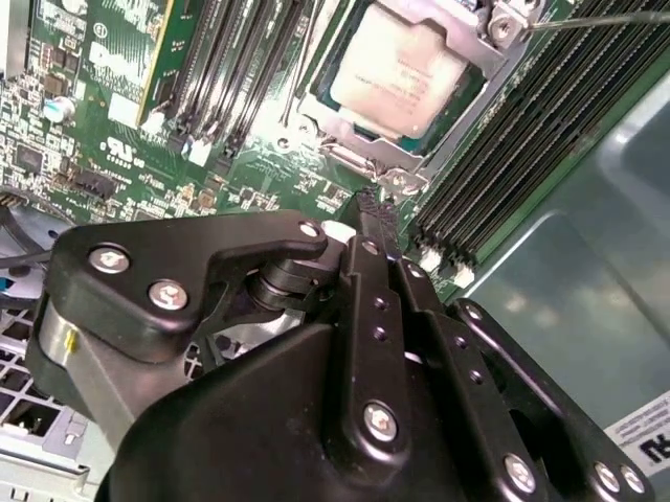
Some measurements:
camera range to point x=501, y=433	7.1 cm.
distance from camera to point x=225, y=319	10.1 cm.
camera depth of point x=190, y=101	17.0 cm.
closer to viewer point x=646, y=430 vs point x=101, y=191	Point x=646, y=430.
camera-to-point x=239, y=371 distance	6.8 cm.
